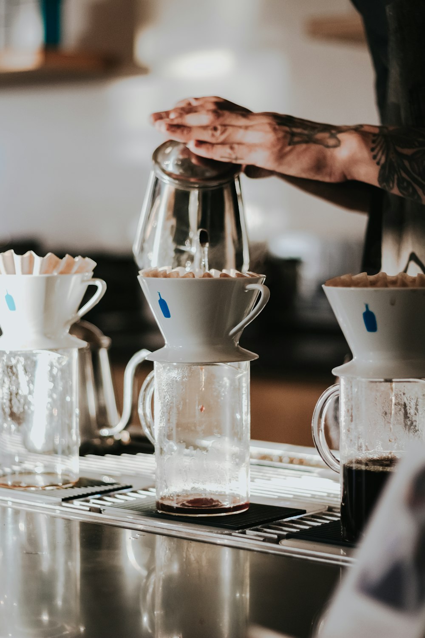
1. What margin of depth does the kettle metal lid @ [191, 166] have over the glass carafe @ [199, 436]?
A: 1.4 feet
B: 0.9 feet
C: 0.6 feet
B
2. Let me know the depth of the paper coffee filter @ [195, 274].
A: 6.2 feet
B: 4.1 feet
B
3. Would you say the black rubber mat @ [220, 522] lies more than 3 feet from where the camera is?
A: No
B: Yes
B
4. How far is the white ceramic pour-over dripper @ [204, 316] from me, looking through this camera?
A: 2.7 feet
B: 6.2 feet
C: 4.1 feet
C
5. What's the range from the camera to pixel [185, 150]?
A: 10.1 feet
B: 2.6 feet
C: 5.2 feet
C
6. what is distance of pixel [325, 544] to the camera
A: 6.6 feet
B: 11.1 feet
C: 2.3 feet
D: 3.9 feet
D
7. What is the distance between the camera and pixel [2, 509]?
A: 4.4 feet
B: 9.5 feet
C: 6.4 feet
A
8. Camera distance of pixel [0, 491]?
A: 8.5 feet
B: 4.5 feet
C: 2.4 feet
B
